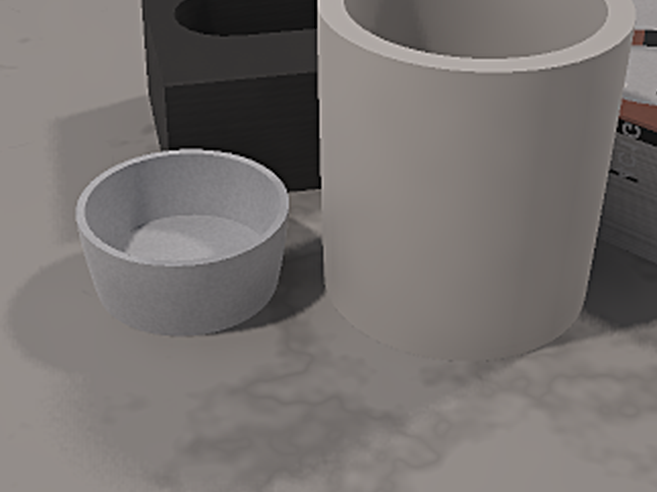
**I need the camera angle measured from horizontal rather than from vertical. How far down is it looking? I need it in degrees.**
35°

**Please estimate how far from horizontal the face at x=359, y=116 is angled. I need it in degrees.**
89°

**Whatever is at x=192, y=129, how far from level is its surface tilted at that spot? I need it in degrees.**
90°

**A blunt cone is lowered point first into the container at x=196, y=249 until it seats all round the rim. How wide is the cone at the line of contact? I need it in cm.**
3.3 cm

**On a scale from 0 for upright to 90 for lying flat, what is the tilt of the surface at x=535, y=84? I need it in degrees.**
1°

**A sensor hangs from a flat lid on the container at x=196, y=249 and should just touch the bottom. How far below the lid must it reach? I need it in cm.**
1.2 cm

